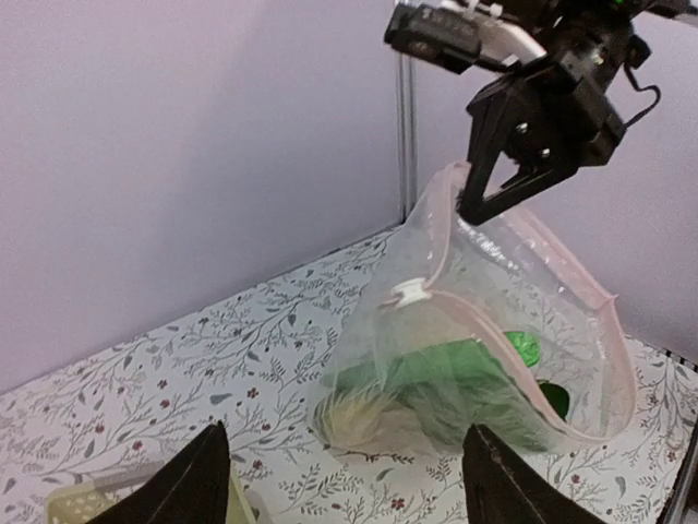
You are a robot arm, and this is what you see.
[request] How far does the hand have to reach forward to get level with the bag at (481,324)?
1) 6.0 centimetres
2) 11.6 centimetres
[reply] 1
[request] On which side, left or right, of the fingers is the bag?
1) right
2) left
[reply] 1
